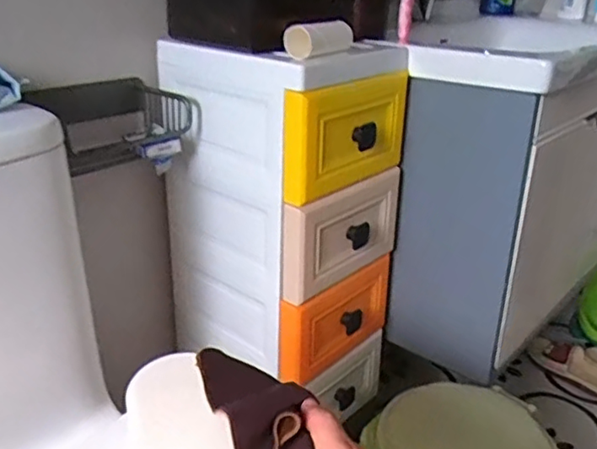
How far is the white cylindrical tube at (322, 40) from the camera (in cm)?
76.3
